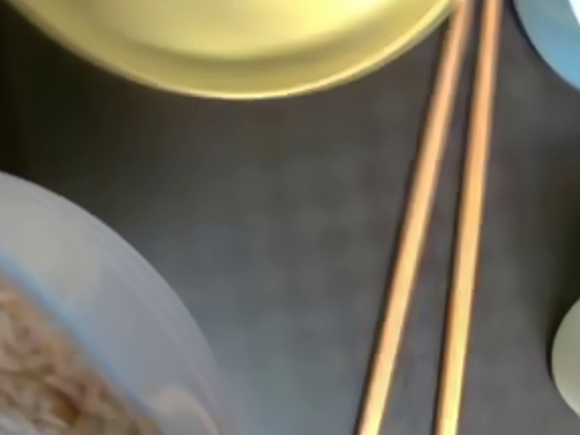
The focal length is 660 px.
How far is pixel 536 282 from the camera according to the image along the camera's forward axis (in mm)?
256

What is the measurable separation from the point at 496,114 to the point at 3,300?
193mm

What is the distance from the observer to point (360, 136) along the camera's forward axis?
9.38 inches

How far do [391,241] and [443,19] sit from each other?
7.7 centimetres

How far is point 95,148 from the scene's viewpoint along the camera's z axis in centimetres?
21.8

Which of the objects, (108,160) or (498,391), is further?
(498,391)

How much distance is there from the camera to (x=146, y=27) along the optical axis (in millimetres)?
216

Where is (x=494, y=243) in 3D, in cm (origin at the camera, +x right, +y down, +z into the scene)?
(7.5, 1.0, 25.1)

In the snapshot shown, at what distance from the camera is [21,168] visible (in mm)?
213

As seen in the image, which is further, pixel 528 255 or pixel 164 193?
pixel 528 255

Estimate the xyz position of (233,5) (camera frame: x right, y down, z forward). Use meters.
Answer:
(-0.019, -0.070, 0.223)

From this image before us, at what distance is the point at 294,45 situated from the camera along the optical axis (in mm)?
224

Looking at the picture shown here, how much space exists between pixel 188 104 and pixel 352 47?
57 mm

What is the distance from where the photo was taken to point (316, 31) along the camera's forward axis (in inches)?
8.87

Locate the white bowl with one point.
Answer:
(61, 286)

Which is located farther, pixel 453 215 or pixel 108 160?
pixel 453 215

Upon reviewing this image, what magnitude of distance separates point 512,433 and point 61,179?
0.195 meters

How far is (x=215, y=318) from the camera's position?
23.1 cm
